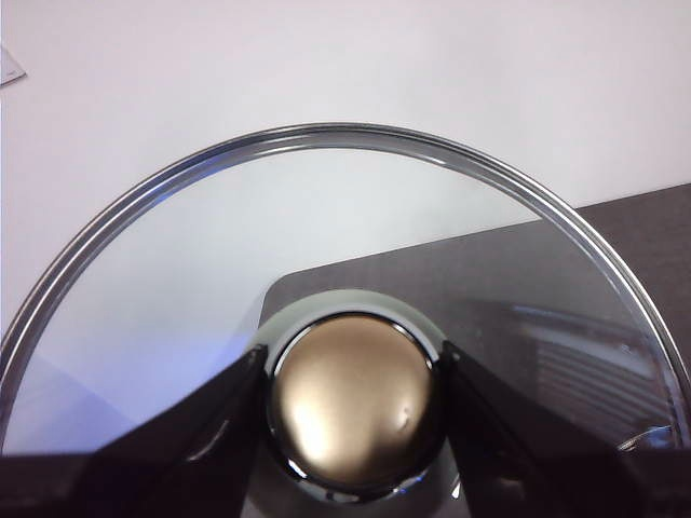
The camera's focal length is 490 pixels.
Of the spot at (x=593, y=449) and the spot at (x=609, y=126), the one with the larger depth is the spot at (x=609, y=126).
